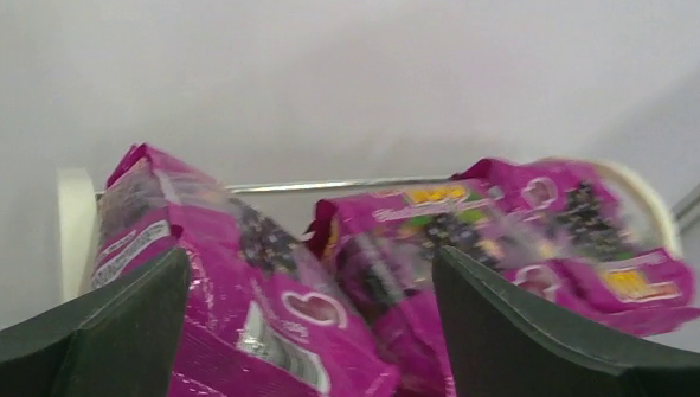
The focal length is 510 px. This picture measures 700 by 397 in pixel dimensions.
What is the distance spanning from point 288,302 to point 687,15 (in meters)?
0.509

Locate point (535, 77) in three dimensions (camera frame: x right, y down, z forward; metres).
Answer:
(0.184, -0.120, 0.514)

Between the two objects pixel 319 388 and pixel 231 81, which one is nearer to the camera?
pixel 319 388

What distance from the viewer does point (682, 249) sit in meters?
0.803

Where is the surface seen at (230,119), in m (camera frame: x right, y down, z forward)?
(-0.107, -0.070, 0.446)

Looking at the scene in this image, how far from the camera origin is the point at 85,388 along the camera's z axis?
79 mm

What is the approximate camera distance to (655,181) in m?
0.728

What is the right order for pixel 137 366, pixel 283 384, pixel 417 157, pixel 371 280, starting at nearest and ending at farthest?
1. pixel 137 366
2. pixel 283 384
3. pixel 371 280
4. pixel 417 157

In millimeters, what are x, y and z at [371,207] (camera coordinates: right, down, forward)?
(13, 6, 316)

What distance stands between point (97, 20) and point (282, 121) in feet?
0.571

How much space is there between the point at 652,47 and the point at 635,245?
0.786 feet

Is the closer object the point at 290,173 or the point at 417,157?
the point at 290,173

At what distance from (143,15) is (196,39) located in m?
0.041

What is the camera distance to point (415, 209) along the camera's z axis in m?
0.325

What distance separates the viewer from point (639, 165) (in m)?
0.686

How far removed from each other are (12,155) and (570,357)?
0.464 metres

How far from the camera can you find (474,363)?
0.376 feet

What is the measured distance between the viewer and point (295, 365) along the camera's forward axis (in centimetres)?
19.7

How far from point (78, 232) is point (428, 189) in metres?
0.217

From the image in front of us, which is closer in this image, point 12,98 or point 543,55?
point 12,98

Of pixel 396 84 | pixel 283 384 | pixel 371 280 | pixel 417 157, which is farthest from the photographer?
pixel 417 157

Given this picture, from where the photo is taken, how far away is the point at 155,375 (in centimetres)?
11.5

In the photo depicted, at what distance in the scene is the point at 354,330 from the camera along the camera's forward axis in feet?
0.777
